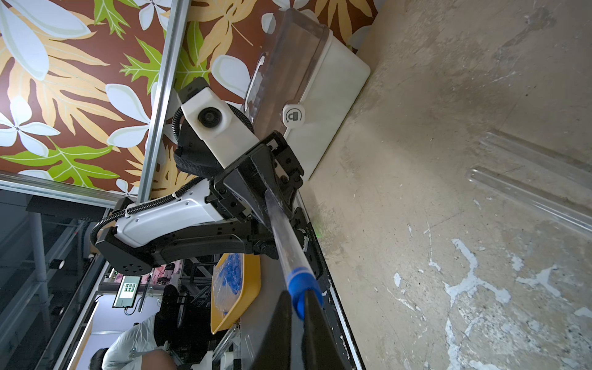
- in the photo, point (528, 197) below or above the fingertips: above
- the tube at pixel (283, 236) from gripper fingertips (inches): 2.0
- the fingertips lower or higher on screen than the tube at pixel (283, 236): lower
